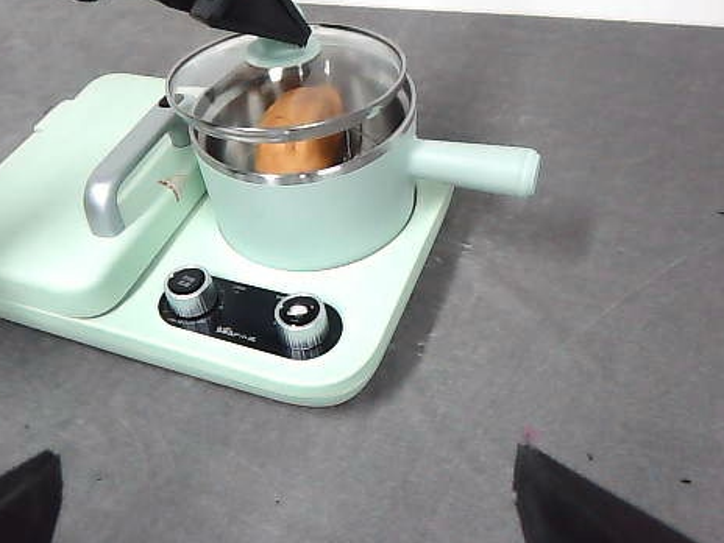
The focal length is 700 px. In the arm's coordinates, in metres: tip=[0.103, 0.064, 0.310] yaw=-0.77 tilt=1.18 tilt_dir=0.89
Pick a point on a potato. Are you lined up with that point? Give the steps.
Potato: at (297, 155)
Spot straight below the gripper: below the image
Gap right in the image ~ -0.020 m
Gap up in the image ~ 0.305 m
Image right, in the arm's axes = (cos(yaw), sin(yaw)) = (cos(-0.77), sin(-0.77)) = (0.718, -0.696)
Image up, in the arm's axes = (-sin(yaw), cos(yaw)) = (0.696, 0.718)
Move = gap right * image right + gap up * image up = -0.020 * (0.718, -0.696) + 0.305 * (0.696, 0.718) = (0.198, 0.233) m
Goal = tip + move = (0.103, 0.064) + (0.198, 0.233) = (0.301, 0.297) m
Distance to move = sqrt(0.198**2 + 0.233**2) = 0.306 m
Lined up (within 0.02 m)? 0.306 >= 0.02, so no
